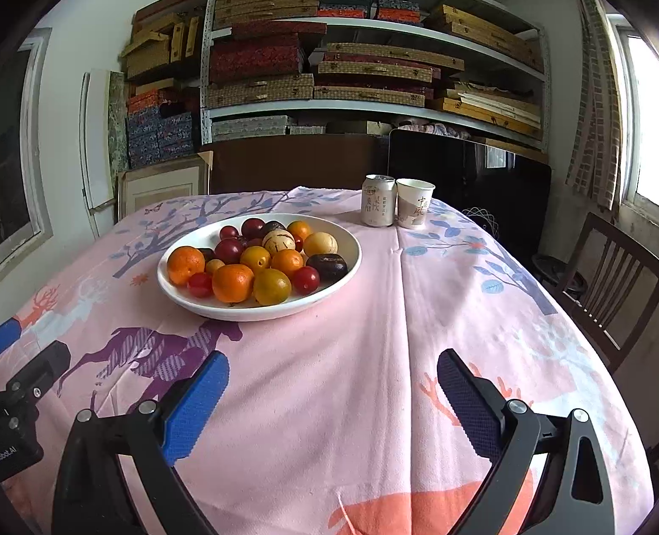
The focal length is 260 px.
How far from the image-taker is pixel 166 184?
1135mm

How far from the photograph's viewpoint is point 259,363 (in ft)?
0.674

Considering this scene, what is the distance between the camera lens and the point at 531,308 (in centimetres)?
24.8

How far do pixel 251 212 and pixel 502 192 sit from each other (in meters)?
1.193

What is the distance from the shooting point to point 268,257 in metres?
0.293

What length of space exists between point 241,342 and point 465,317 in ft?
0.745

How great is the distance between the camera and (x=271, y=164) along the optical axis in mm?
1169

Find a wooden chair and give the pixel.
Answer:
[608,283]

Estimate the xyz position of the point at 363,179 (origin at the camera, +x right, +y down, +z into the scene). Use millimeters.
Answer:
(159, -419, 1185)

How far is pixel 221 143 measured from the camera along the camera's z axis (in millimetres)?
1129

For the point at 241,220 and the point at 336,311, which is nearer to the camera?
the point at 336,311

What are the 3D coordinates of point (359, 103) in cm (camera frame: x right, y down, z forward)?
(13.7, -77.6, 104.9)

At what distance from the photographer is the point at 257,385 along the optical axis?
0.186m

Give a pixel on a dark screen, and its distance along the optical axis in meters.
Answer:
(472, 177), 1.056 meters

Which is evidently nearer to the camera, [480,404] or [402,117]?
[480,404]

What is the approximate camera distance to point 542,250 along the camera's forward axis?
1166 mm

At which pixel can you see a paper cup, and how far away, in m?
[414, 203], 0.438 m

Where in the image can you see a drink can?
(378, 200)

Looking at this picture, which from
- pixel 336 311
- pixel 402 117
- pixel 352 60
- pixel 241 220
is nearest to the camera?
pixel 336 311

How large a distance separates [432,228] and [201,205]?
0.533 meters

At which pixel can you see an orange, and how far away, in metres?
[233, 283], 0.239 metres

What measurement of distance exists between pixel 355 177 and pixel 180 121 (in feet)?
3.389
